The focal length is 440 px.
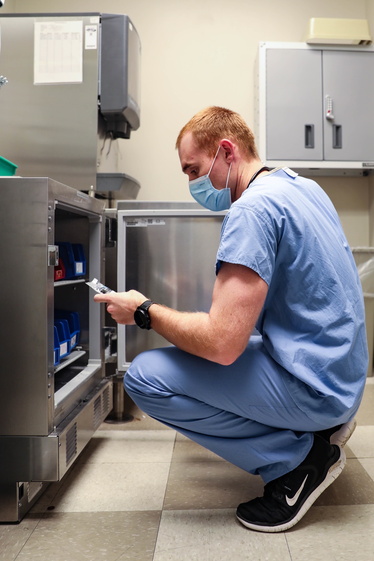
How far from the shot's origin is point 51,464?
39.5 inches

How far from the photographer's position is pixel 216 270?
0.92 metres

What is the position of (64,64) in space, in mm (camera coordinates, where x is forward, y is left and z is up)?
(1778, 494, 873)

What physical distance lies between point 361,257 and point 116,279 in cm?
142

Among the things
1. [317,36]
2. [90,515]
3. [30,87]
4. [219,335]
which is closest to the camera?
[219,335]

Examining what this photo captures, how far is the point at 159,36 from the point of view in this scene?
8.97 ft

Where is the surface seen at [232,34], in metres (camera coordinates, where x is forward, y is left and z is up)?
(2.73, -0.28, 1.52)

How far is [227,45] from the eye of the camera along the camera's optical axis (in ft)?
8.96

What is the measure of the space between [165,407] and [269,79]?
6.89 ft

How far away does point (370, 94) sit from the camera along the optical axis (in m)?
2.50

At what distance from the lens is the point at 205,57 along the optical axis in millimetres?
2738

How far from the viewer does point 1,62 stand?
1.79 m

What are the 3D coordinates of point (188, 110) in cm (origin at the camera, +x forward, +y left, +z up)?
(275, -1, 106)

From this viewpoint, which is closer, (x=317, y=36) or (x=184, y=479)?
(x=184, y=479)

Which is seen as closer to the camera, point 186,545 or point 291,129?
point 186,545

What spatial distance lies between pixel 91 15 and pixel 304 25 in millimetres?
1539

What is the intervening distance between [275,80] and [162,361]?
6.64 ft

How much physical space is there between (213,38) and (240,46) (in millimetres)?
175

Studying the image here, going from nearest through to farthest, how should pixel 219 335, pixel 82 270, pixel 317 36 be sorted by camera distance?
pixel 219 335
pixel 82 270
pixel 317 36

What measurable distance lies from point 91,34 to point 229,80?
3.87 feet

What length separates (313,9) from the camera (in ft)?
9.04

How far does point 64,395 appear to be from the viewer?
1163 mm
